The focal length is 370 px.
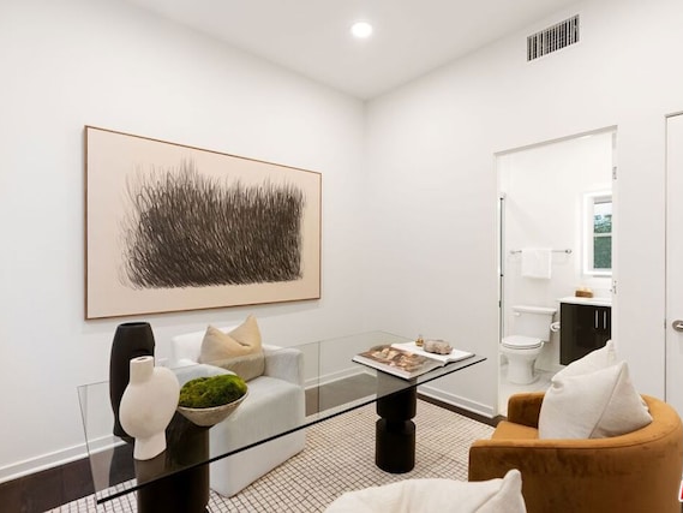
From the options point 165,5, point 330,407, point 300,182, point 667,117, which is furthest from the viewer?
point 300,182

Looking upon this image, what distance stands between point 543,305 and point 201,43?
4222mm

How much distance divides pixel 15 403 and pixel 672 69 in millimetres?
4266

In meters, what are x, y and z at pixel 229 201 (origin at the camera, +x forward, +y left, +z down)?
(3.03, 0.90, -0.44)

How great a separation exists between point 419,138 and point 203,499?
3.20m

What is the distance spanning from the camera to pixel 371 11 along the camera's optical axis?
8.60 ft

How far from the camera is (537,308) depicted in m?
4.09

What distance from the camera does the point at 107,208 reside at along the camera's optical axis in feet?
8.17

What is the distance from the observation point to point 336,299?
3.86 meters

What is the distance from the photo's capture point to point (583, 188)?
3954mm

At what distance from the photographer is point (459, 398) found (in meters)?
3.25

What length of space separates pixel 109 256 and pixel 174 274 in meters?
0.43

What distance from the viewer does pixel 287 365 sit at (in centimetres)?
234

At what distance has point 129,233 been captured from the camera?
2.57 metres

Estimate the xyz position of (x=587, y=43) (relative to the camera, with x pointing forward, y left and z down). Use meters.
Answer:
(2.42, -1.64, -1.41)

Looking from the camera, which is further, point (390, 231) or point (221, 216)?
point (390, 231)

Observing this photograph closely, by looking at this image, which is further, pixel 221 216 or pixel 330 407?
pixel 221 216

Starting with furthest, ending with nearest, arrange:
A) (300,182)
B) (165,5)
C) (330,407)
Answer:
(300,182)
(165,5)
(330,407)

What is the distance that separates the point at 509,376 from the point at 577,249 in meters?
1.58

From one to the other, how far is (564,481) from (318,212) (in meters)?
2.88

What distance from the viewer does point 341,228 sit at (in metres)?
3.91

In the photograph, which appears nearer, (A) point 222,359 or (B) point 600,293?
(A) point 222,359

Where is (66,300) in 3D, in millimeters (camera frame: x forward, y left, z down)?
(2373, 1710, 277)
